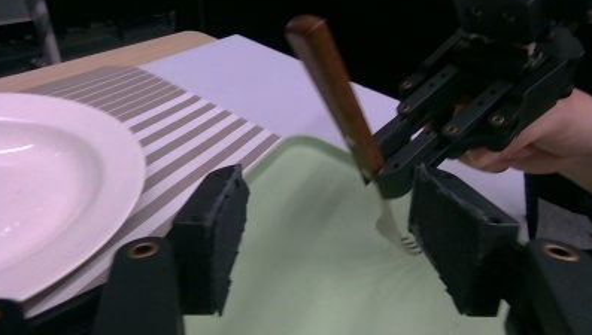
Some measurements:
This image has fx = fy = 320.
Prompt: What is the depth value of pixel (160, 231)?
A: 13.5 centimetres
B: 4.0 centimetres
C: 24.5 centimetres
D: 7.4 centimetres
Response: C

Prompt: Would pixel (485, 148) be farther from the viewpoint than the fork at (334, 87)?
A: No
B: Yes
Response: B

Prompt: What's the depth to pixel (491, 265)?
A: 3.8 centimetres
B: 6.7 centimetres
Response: B

